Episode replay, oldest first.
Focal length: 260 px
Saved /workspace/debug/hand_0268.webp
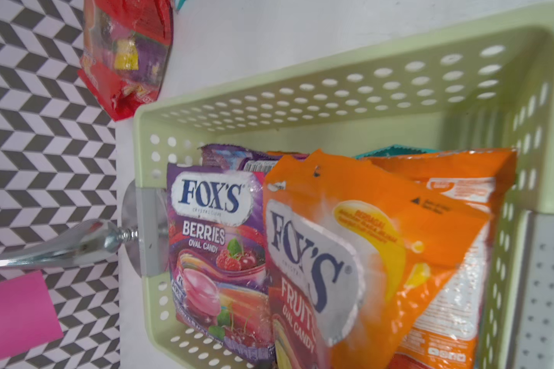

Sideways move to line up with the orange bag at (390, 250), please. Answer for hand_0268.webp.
right by 0.027 m
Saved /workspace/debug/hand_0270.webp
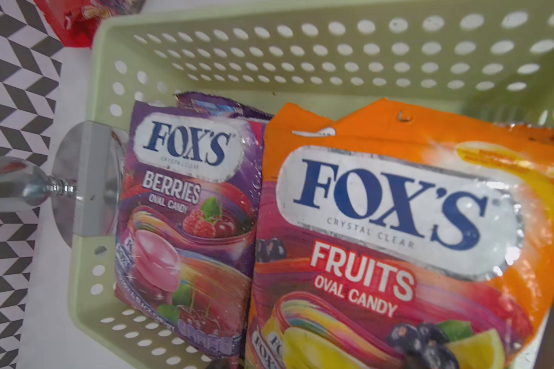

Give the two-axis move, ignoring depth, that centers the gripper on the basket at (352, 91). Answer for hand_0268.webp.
right by 0.029 m, up by 0.082 m
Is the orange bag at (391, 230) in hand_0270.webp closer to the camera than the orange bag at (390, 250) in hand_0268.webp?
no
